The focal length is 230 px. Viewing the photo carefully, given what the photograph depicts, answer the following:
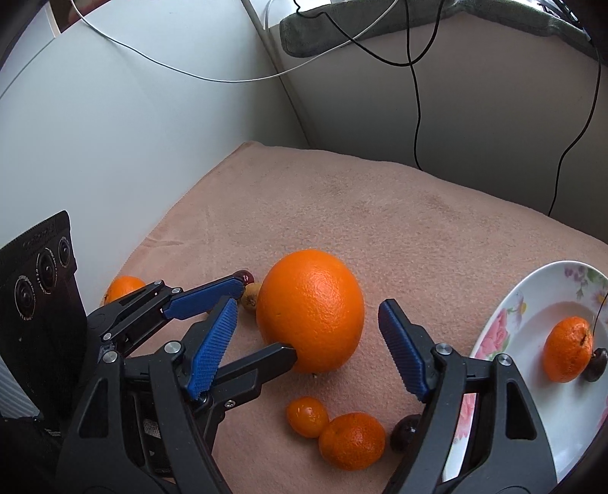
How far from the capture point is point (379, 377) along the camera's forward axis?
4.87 inches

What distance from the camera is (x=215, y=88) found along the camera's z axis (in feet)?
1.008

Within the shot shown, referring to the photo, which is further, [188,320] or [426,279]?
[188,320]

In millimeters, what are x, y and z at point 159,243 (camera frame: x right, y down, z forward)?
(-216, 5, 297)

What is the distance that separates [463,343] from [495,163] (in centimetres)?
27.2

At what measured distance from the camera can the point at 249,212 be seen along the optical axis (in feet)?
0.863

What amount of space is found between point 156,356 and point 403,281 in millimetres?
154

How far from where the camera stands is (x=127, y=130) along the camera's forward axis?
23.1cm

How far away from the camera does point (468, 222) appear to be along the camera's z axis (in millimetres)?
161

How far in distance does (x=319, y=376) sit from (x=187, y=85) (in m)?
0.405

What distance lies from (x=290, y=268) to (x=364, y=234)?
0.295 ft

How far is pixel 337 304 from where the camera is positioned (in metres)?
0.112

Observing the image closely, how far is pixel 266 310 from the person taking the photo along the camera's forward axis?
0.393 ft

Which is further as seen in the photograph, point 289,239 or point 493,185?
point 493,185

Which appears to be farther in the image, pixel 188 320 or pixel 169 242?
pixel 169 242

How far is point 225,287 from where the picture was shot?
5.90 inches

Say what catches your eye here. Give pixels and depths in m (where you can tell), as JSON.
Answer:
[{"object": "white floral plate", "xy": [493, 334], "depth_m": 0.087}, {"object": "small kumquat", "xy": [307, 416], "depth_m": 0.107}, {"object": "big orange", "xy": [309, 310], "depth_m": 0.109}, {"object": "cherry", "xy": [404, 433]}, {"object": "mandarin", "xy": [568, 349]}]

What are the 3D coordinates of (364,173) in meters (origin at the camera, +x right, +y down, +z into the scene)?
(0.062, -0.069, 0.233)
